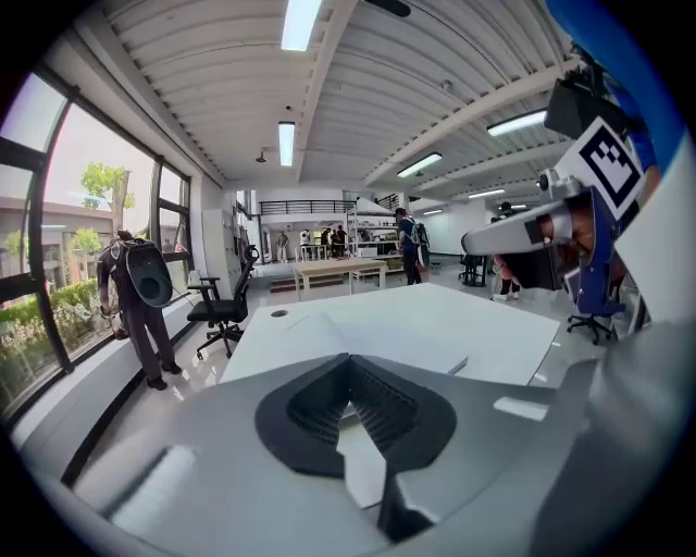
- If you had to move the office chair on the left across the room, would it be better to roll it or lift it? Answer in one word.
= Roll
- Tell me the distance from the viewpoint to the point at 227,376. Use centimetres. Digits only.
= 22.5
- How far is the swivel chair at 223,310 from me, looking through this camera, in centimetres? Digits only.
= 132.0
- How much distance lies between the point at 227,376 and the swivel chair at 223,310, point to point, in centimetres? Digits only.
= 145.8
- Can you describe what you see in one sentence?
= I see a bright indoor workspace with a white table in front of my gripper, office chairs, large windows on the left, and several people around the room.
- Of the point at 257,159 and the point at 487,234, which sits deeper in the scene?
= point at 257,159
